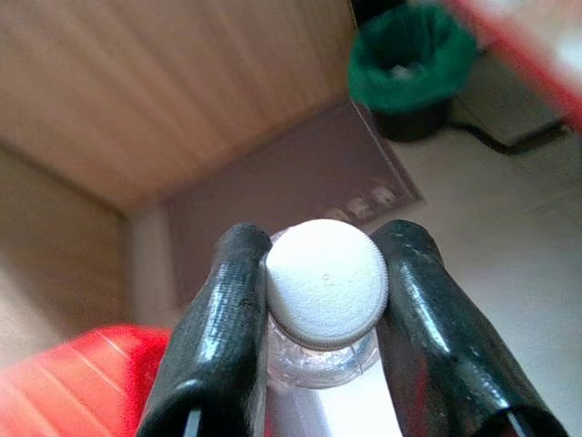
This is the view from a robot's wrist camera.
Operator: What's the camera depth reading for the surface at (136, 70)? Report lengths in metres. Answer in JSON.
Robot: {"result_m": 0.931}
Operator: I need the actual distance from the surface at (217, 55) to the surface at (155, 85), not the on-screen one. Report lengths in metres. Answer in JSON.
Robot: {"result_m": 0.183}
Operator: I want to know how far the surface at (61, 103) is from the camera. Report lengths in metres. Answer in JSON.
Robot: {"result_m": 0.943}
Operator: How far away does the surface at (155, 85) sit from the point where this was shot? Report lengths in metres. Answer in JSON.
Robot: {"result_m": 0.975}
Operator: Range to the surface at (217, 55)? Report lengths in metres. Answer in JSON.
Robot: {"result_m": 0.955}
Operator: the depth at the surface at (479, 160)? Report lengths in metres. Answer in JSON.
Robot: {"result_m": 0.932}
Operator: Find the distance between the surface at (421, 147) and the camera. Report lengths in metres. Answer in JSON.
Robot: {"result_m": 1.014}
